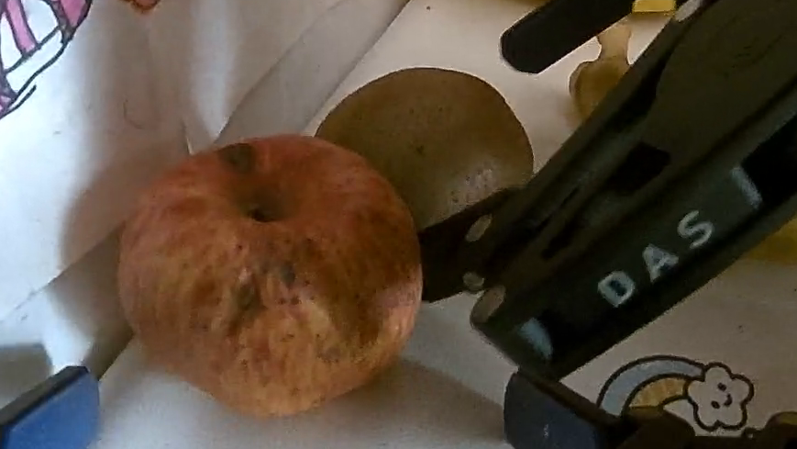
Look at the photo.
Operator: To get the brown kiwi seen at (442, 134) to the apple, which way does it have to go in the frame: down or up?
Robot: down
Operator: The apple is fixed in place; which horizontal direction should the brown kiwi be shifted to reach it?
Robot: left
Operator: Is the apple less than 0.14 metres wide from edge to edge?
Robot: Yes
